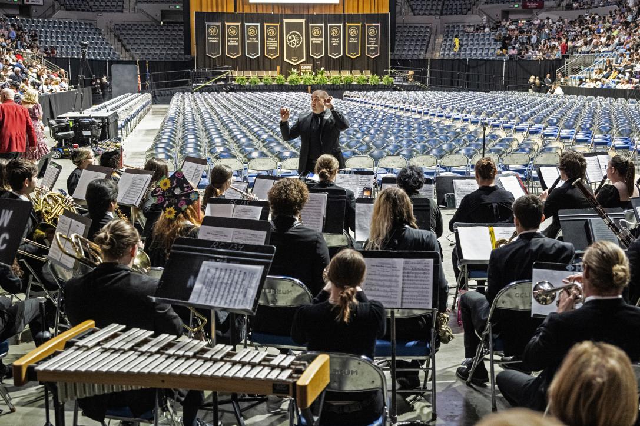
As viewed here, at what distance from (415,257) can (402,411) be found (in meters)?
1.11

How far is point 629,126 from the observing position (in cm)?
1445

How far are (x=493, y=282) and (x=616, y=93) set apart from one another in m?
22.5

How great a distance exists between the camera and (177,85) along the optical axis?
3775 centimetres

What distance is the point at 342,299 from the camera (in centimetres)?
325

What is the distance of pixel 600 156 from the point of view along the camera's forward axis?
8133mm

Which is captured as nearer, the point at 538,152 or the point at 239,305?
the point at 239,305

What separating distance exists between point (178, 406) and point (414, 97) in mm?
24117

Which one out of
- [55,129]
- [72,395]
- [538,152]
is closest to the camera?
[72,395]

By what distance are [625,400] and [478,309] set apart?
269cm

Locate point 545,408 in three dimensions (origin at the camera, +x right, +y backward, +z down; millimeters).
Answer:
(1032, -3088, 896)

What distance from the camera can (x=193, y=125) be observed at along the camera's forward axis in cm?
1483

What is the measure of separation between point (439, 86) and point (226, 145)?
29936mm

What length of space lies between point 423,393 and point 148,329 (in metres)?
1.95

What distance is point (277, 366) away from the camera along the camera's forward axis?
2684mm

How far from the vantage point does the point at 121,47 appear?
39781 mm

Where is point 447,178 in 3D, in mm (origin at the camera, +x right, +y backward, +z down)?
(1316, -6953, -355)

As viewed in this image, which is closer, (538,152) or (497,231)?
(497,231)

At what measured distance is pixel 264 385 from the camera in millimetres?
2596

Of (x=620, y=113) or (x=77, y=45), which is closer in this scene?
(x=620, y=113)

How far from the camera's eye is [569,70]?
31750 millimetres

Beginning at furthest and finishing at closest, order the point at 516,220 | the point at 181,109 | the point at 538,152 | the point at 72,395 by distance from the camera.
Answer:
the point at 181,109 → the point at 538,152 → the point at 516,220 → the point at 72,395

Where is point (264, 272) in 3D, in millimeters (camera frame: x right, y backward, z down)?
(-252, -3074, 269)
